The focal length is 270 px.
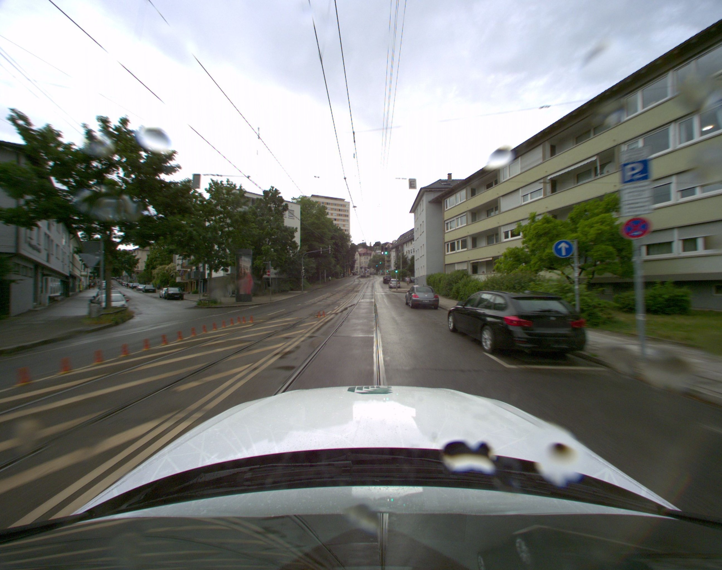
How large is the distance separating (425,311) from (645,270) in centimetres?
1249

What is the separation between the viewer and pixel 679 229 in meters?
13.9

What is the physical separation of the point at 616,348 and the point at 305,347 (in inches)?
280

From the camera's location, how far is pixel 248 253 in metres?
24.9

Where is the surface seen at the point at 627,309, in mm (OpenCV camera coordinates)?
(11821, 1179, 12219)

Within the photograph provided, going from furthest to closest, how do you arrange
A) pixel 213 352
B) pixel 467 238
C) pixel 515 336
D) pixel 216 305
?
pixel 467 238, pixel 216 305, pixel 213 352, pixel 515 336

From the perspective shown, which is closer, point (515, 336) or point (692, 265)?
point (515, 336)

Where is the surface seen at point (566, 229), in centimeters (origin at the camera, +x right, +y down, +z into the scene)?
(1090, -289, 1472)

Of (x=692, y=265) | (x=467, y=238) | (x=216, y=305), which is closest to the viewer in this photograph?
(x=692, y=265)

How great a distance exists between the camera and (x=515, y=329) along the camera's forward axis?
539 cm

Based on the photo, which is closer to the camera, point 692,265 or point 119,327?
point 119,327

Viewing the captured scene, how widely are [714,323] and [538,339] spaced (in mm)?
8509

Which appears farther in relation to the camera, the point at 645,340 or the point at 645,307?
the point at 645,307

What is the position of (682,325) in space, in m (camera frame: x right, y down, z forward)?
(9.72, 1.27, 8.30)

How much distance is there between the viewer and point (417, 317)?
12.3 m

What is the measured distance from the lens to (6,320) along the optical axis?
1393 cm

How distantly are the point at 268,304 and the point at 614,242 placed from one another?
22.5 meters

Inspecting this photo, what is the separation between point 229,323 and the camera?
11725 millimetres

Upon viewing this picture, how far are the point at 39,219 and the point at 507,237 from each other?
1255 inches

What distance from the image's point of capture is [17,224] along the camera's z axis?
526 inches

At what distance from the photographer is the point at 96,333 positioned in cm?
1052

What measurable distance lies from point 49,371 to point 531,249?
62.5 feet

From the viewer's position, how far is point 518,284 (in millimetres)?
12623
